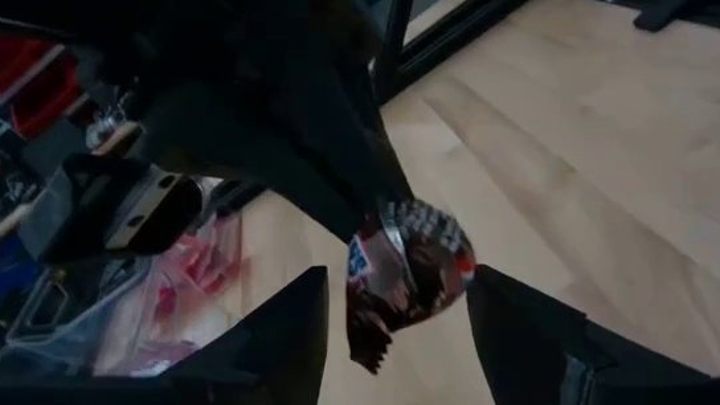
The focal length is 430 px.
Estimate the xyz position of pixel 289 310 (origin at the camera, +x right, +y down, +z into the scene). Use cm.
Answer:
(-1.3, 2.0, 7.8)

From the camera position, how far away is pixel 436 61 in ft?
1.773

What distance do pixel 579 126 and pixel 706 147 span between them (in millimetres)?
87

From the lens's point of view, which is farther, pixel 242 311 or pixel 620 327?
pixel 242 311

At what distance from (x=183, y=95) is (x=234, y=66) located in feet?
0.052

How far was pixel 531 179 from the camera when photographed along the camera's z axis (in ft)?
1.098

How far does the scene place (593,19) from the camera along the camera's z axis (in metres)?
0.424

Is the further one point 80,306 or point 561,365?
point 80,306

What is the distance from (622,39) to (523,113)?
0.106 meters

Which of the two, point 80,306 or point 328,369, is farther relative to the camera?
point 80,306

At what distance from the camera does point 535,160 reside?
1.130ft

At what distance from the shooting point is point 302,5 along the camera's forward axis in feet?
0.350

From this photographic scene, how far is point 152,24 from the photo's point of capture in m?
0.116

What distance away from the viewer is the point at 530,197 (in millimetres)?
323

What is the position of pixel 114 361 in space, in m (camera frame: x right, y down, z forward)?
(-0.298, 0.193, 0.506)

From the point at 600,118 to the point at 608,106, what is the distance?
0.045 feet

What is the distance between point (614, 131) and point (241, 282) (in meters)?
0.380

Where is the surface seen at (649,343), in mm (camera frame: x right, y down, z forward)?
(147, 72, 218)

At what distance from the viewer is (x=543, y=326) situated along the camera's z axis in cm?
7.1

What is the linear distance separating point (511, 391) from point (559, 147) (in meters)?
0.298

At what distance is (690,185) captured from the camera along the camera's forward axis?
260 mm

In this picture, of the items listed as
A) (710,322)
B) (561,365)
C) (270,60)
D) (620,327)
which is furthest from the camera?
(620,327)

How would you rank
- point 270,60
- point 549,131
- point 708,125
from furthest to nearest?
point 549,131, point 708,125, point 270,60
